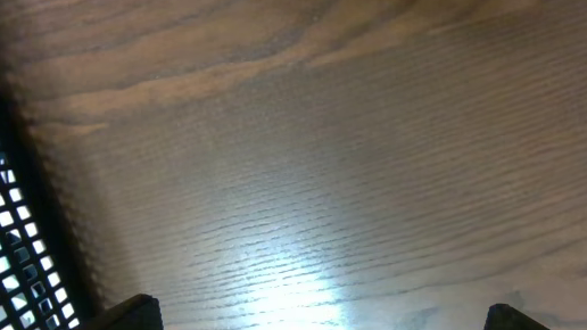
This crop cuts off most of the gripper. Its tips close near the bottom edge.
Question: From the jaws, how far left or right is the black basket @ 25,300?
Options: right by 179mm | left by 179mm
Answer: left by 179mm

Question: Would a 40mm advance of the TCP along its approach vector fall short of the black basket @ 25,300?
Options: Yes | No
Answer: Yes

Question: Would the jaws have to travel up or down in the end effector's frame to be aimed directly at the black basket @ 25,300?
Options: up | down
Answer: down

